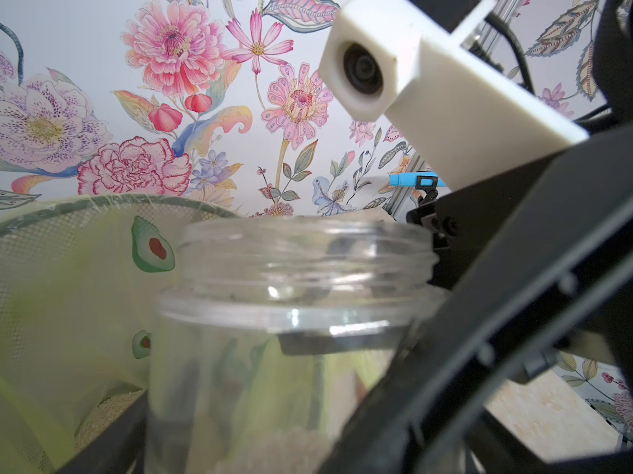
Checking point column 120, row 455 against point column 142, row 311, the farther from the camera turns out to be point column 142, row 311.
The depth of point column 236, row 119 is 44.9 cm.
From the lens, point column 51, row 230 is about 18.9 cm away.
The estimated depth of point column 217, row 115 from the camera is 42.7 cm.
